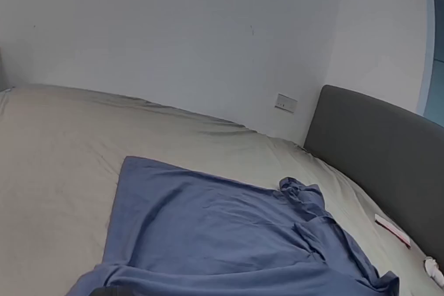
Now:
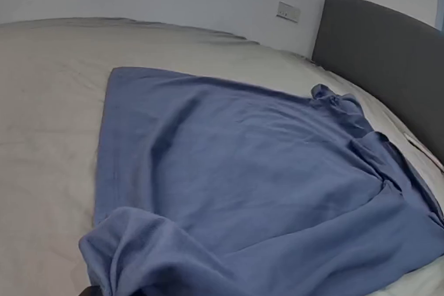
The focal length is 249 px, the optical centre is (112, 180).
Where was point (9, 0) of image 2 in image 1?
[46, 64]
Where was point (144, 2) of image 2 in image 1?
[160, 87]
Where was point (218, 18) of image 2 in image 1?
[222, 107]
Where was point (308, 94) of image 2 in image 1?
[275, 186]
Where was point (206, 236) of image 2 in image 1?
[163, 269]
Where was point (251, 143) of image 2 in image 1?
[207, 223]
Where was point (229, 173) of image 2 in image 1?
[186, 239]
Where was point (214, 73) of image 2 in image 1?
[201, 165]
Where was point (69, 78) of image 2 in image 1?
[95, 160]
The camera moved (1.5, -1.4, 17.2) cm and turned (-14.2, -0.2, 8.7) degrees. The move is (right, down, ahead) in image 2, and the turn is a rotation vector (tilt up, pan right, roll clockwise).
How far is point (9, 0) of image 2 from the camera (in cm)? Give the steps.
Same point in image 1: (46, 64)
Lens distortion: too large to triangulate
Depth ≈ 107.5 cm
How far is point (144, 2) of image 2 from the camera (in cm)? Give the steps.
Same point in image 1: (160, 87)
Lens distortion: too large to triangulate
Depth ≈ 110.4 cm
